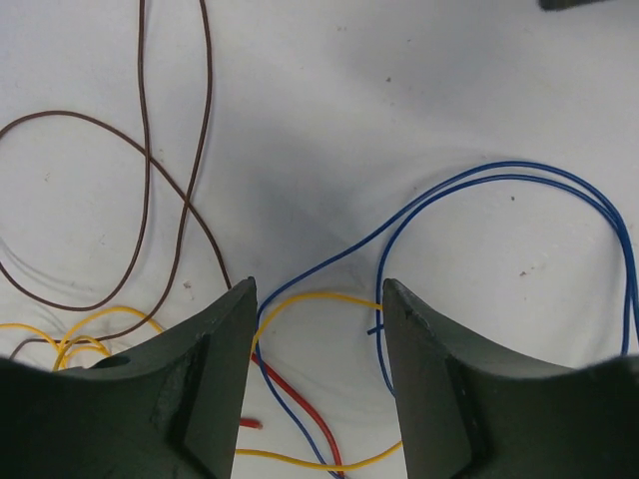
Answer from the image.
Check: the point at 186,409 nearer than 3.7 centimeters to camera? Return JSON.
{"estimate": false}
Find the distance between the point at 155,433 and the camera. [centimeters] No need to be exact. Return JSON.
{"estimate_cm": 6}
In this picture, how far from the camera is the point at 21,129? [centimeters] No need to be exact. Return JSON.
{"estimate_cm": 18}
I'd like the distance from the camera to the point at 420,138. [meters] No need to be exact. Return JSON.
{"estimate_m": 0.14}
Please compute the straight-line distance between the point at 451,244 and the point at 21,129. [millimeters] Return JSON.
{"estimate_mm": 204}
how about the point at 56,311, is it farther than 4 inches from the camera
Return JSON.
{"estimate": true}
